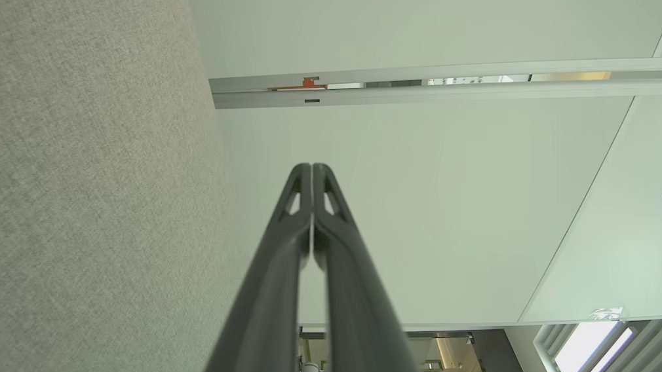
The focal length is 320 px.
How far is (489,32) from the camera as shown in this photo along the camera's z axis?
2.185ft

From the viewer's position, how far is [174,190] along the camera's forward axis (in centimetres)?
28.4

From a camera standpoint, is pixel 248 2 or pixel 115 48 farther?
pixel 248 2

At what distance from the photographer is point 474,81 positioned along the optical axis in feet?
2.401

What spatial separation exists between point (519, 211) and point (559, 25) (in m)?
0.503

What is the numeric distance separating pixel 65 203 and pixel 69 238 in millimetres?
20

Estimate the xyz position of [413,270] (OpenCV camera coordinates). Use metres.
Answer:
(0.271, 0.275, 1.114)

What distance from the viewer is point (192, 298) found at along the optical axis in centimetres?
32.3

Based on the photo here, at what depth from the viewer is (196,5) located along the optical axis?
0.602 m

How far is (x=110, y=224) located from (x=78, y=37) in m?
0.119

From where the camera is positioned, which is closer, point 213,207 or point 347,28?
point 213,207

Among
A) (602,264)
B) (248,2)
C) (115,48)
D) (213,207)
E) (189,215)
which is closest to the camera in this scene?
(115,48)

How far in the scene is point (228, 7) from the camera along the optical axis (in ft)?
1.998

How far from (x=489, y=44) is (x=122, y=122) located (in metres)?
0.723

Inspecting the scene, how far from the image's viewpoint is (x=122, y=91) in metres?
0.207

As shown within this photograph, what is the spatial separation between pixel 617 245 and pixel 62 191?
1382 millimetres

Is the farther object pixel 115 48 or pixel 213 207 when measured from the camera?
pixel 213 207

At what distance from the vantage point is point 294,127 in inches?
30.60

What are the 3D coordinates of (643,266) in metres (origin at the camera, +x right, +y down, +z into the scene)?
(1.024, 0.263, 1.124)

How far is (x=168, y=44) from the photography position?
27.2cm

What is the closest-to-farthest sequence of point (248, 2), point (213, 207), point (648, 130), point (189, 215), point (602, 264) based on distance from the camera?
point (189, 215), point (213, 207), point (248, 2), point (648, 130), point (602, 264)

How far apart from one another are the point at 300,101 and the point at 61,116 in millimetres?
610

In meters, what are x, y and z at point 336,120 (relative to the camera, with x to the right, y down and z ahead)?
(0.014, -0.161, 0.768)
